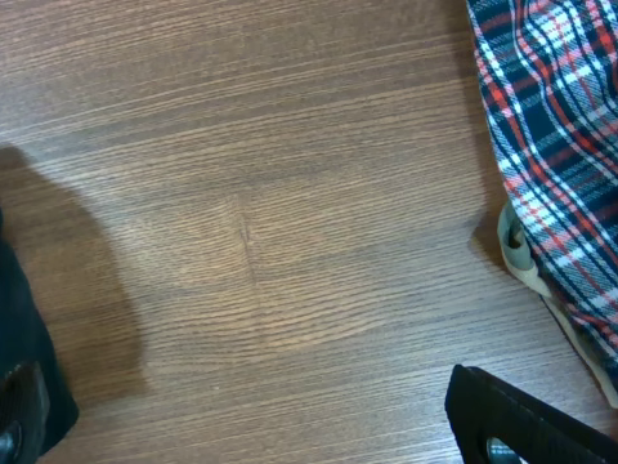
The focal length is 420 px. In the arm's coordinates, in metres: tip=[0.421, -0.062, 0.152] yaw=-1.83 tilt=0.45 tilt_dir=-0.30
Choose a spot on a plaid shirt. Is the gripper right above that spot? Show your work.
Plaid shirt: at (573, 57)
Where the gripper would land: (250, 294)
Error right in the picture: about 0.188 m
Error up in the picture: about 0.143 m
Picture right, in the arm's axes = (cos(yaw), sin(yaw)) = (cos(-1.83), sin(-1.83)) = (-0.256, -0.967)
Picture up, in the arm's axes = (-sin(yaw), cos(yaw)) = (0.967, -0.256)
Move = error right * picture right + error up * picture up = 0.188 * (-0.256, -0.967) + 0.143 * (0.967, -0.256) = (0.090, -0.218) m
Target = tip + move = (0.421, -0.062) + (0.090, -0.218) = (0.511, -0.280) m
Length of the move = sqrt(0.090^2 + (-0.218)^2) = 0.236 m
Lined up (within 0.02 m)? 0.236 >= 0.02, so no
